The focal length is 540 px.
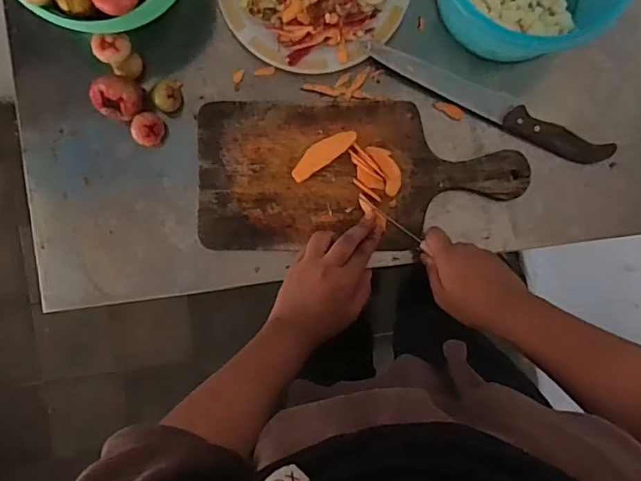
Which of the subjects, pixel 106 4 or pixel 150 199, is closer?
pixel 106 4

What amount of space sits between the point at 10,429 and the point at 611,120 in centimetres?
153.8

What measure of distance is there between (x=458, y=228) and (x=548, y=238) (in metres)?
0.107

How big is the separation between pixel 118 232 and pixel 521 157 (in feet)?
1.555

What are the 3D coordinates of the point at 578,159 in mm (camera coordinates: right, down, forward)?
(286, -90, 599)

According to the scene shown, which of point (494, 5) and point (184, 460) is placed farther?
point (494, 5)

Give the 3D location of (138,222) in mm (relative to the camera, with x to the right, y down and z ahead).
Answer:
(-216, -21, 638)

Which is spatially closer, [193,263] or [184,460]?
[184,460]

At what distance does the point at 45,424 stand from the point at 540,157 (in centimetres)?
138.9

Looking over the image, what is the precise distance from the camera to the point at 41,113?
2.064 ft

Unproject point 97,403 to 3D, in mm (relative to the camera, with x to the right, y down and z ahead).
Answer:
(-591, 432, 1427)

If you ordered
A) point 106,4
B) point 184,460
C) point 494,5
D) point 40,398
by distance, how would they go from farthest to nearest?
point 40,398, point 494,5, point 106,4, point 184,460

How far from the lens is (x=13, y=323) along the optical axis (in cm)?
143.6

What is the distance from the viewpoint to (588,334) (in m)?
0.453

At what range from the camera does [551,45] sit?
540 mm

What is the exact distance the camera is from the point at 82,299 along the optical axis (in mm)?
638

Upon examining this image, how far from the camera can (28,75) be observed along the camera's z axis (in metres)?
0.623

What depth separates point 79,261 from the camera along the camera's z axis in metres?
0.640

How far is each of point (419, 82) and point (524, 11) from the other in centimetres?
13.1

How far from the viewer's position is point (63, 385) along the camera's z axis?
4.717 feet

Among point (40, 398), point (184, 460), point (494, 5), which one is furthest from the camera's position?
point (40, 398)

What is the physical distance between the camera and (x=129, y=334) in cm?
143.2

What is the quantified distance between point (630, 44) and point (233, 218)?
0.491m
